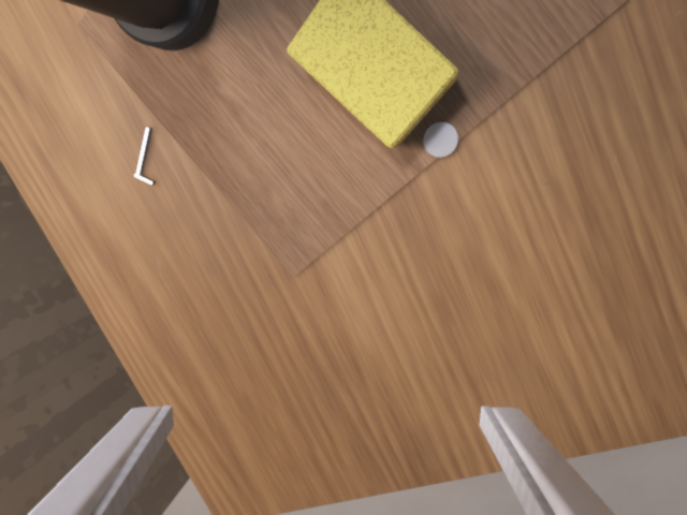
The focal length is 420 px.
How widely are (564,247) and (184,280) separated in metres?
0.33

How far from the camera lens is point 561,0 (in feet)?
0.88

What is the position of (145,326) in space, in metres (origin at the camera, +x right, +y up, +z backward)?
(-0.201, -0.070, -0.429)

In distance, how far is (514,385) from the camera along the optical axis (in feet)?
1.15

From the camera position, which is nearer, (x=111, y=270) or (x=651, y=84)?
(x=651, y=84)

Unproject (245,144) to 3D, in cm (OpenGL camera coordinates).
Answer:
(-8.1, 9.3, -34.6)

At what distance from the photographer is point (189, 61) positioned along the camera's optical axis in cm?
33.8

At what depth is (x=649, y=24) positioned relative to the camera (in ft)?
0.86

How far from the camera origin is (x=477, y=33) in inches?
11.22

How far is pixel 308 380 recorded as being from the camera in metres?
0.40

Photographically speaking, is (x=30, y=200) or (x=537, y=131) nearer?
(x=537, y=131)

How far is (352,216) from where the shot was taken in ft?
1.12

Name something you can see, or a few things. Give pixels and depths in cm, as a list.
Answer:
- sponge [374, 64]: 27.0 cm
- hex key [143, 158]: 37.2 cm
- coin [440, 140]: 30.7 cm

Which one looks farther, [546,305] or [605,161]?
[546,305]

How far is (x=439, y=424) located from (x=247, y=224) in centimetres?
24.7

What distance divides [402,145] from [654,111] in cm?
16.5

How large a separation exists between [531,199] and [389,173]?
10.6 centimetres

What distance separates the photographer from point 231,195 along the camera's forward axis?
0.36 metres
